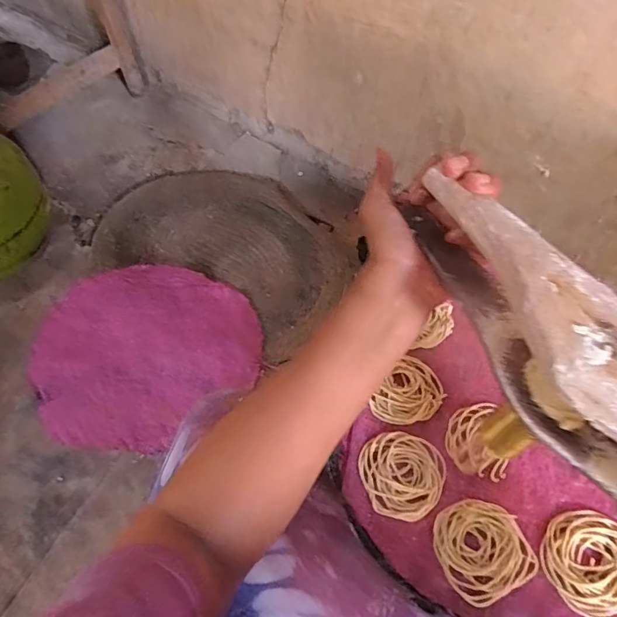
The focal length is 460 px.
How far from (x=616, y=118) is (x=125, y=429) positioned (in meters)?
0.767

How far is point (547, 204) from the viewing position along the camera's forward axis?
27.50 inches

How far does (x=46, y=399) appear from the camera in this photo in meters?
0.683

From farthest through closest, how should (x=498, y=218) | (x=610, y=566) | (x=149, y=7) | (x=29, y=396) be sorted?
(x=149, y=7) → (x=29, y=396) → (x=610, y=566) → (x=498, y=218)

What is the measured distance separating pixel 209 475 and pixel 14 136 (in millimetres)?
1020

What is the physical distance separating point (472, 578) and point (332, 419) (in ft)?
0.552

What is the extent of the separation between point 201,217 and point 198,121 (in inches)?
12.56

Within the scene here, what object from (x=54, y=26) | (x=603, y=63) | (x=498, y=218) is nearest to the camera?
(x=498, y=218)

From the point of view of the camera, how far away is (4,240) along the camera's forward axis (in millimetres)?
734

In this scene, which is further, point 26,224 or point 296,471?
point 26,224

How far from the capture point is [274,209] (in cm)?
93.3

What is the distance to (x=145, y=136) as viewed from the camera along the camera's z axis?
1066 mm

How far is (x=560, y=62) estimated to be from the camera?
22.12 inches

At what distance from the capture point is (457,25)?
1.982 feet

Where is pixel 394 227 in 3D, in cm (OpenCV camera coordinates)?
(6.0, -5.7, 32.4)

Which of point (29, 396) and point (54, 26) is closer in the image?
point (29, 396)

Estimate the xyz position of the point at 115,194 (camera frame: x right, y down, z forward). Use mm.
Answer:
(-410, -242, 986)

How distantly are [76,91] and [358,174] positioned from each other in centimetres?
67.8

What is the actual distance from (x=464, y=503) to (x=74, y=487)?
0.511 meters

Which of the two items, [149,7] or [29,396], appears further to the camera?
[149,7]

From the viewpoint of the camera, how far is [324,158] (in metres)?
0.947

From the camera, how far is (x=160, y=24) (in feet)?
3.352

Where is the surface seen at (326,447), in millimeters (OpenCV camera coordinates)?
(13, 95, 317)
